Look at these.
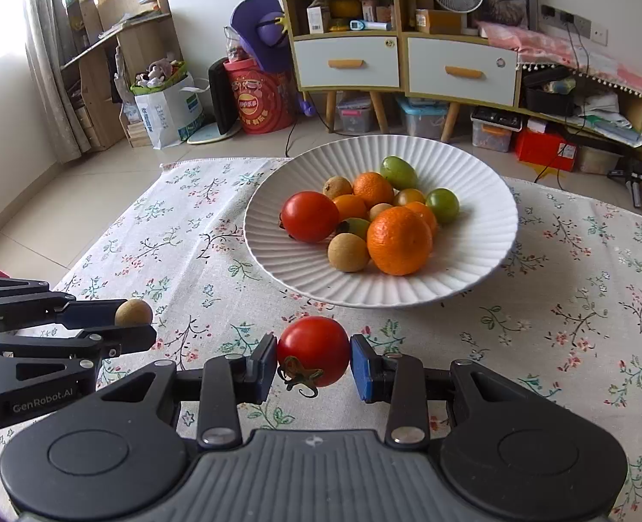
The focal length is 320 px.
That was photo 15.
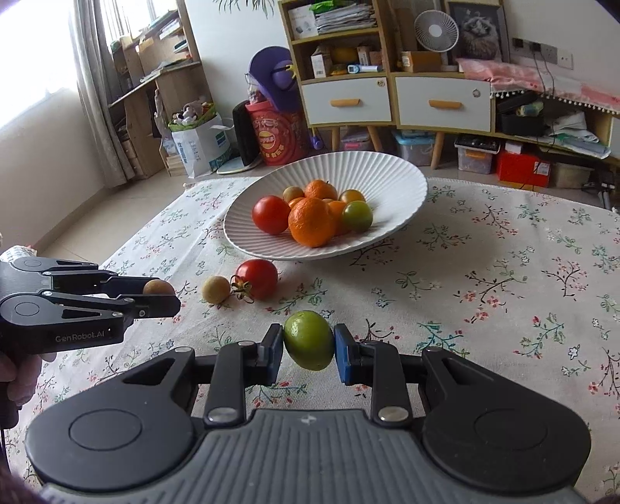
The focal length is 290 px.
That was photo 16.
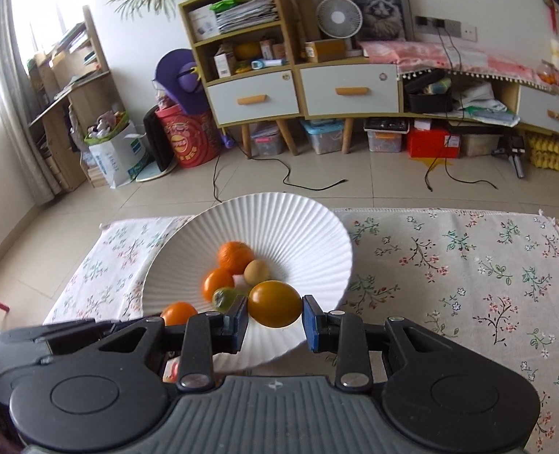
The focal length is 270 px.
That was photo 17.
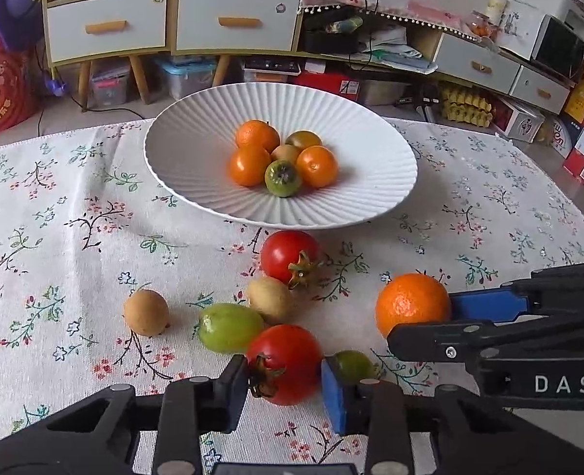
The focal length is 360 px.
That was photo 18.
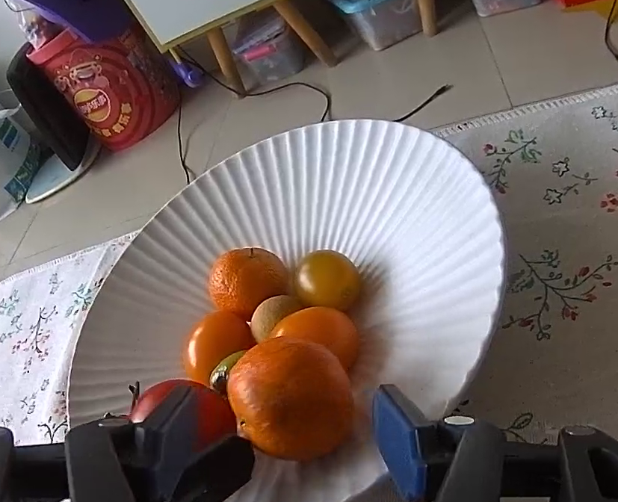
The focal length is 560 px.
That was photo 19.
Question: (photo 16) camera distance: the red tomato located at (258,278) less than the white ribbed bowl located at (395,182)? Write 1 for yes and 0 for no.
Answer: 1

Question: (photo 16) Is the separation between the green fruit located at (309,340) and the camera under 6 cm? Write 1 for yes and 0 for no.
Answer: 0

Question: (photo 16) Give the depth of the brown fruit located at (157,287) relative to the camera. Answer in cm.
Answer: 20.9 cm

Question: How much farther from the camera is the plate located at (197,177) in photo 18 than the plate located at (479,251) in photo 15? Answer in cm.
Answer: 5.5 cm

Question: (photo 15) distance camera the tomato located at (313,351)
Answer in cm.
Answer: 12.7 cm

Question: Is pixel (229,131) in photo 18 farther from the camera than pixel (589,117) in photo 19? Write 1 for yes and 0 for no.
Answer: 1

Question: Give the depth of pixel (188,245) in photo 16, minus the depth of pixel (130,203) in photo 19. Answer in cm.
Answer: -79.6 cm

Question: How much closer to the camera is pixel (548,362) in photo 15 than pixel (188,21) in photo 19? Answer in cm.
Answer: 87.8 cm

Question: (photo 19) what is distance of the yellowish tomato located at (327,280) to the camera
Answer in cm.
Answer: 23.4 cm

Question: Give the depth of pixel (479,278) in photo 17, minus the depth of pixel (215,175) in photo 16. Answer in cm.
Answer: -129.8 cm

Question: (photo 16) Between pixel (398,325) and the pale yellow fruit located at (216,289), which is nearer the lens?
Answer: Pixel (398,325)

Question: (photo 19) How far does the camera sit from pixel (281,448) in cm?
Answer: 14.3 cm

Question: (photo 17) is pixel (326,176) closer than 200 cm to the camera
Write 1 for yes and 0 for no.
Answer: 1

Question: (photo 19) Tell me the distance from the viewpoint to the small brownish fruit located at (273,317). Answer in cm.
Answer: 23.1 cm

